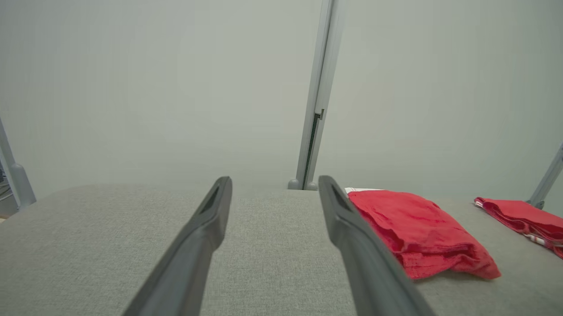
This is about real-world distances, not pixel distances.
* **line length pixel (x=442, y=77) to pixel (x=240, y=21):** 66 cm
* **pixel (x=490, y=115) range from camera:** 76 cm
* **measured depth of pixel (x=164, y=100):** 68 cm
